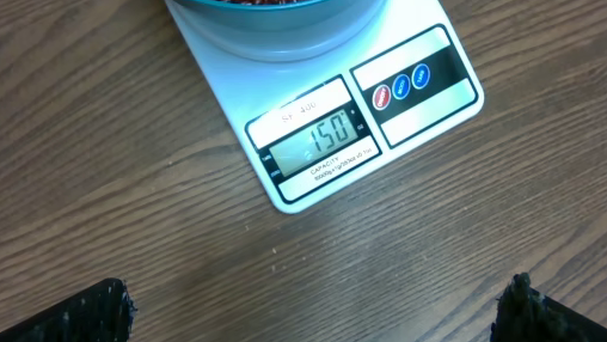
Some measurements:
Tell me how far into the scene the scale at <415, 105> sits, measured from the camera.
~23.9 centimeters
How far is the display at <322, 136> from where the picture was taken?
~23.7 centimeters
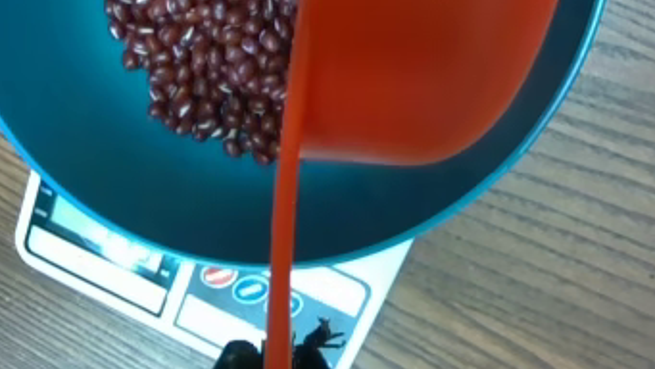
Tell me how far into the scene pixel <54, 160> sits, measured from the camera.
~16.5 centimeters
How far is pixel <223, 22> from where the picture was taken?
~19.3 centimeters
